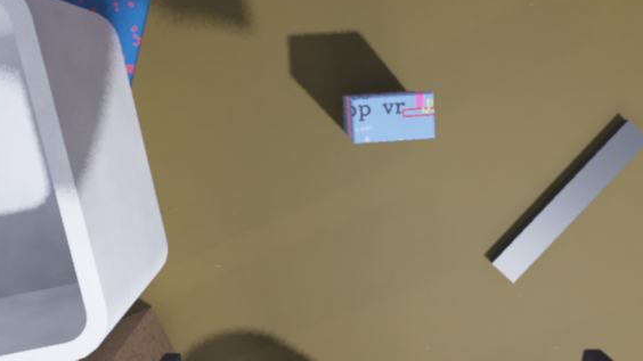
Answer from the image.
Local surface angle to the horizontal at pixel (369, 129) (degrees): 0 degrees
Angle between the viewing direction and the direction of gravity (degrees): 10 degrees
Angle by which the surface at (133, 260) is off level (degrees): 90 degrees
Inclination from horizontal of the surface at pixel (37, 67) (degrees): 1 degree
